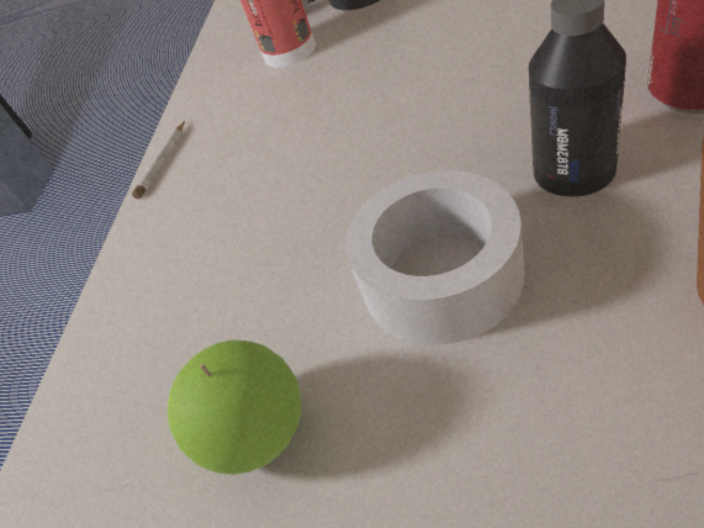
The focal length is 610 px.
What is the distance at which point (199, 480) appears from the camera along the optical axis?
1.199 ft

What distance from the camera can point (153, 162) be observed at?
1.942ft

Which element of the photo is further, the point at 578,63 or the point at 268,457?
the point at 578,63

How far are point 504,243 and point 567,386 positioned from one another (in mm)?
90

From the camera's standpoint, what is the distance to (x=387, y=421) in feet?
1.18

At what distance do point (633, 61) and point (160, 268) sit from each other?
0.43 meters

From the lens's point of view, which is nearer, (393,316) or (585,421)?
(585,421)

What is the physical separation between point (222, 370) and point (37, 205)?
229.4 cm

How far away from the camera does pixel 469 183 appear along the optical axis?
40.3cm

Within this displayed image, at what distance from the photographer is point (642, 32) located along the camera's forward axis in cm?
53.9

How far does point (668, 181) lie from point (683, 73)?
8.3 cm

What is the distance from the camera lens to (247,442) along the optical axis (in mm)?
317

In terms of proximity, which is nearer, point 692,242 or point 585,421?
point 585,421

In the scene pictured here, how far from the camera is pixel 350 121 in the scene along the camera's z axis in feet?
1.86

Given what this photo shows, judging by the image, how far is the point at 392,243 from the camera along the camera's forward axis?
429mm

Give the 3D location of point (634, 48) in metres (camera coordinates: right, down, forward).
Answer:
(0.244, -0.186, 0.528)

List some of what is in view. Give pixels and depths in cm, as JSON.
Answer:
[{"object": "bottle", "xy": [576, 98], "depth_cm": 37.5}, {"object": "pen", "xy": [158, 162], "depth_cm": 59.3}]

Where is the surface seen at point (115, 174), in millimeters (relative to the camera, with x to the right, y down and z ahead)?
(-897, -338, 2306)
